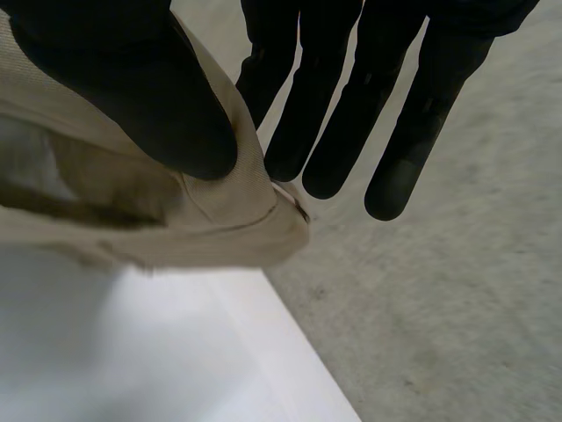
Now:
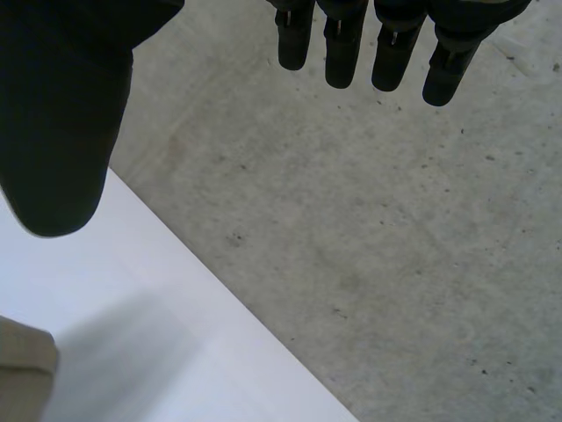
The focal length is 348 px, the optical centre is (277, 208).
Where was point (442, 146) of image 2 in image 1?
[543, 233]
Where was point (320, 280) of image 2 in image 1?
[395, 349]
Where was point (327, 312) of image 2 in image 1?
[399, 383]
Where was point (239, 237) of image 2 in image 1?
[321, 291]
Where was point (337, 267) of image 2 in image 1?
[414, 339]
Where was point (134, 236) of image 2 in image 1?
[233, 276]
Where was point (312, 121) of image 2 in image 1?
hidden
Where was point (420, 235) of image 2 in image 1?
[510, 324]
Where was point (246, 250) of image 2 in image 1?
[327, 304]
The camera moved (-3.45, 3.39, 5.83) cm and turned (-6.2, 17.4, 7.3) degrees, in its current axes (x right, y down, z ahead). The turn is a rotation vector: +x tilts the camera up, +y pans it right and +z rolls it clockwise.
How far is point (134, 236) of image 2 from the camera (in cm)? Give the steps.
Match in image 1: (233, 276)
Lens distortion: small
Without the rotation = (233, 276) rotated by (6.2, -17.4, -7.3) degrees = (127, 254)
Shift in y = 254 - 236 = 18 px
Pixels from centre = 254 - 208 = 46 px
Depth = (focal length * move down - pixels from centre * move ahead) / shift = (348 * 3.39 - 46 * 5.83) / 18 = (1179.72 - 268.18) / 18 = 911.54 / 18 = 50.6 cm
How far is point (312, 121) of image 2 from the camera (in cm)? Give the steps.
Match in image 1: hidden, so can't triangulate
Depth by eye ≈ 55.3 cm
